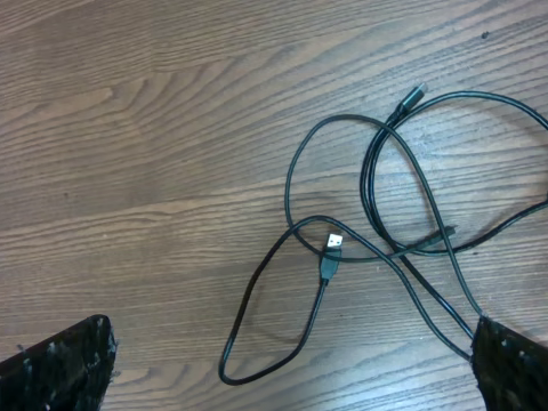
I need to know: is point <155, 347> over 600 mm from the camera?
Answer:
No
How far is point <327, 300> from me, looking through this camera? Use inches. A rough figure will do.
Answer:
About 13 in
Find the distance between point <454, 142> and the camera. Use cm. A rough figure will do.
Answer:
About 31 cm
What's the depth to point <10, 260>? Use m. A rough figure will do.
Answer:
About 0.41 m
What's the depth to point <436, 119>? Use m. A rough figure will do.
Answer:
About 0.31 m
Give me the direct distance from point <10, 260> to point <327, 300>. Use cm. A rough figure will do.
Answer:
About 34 cm
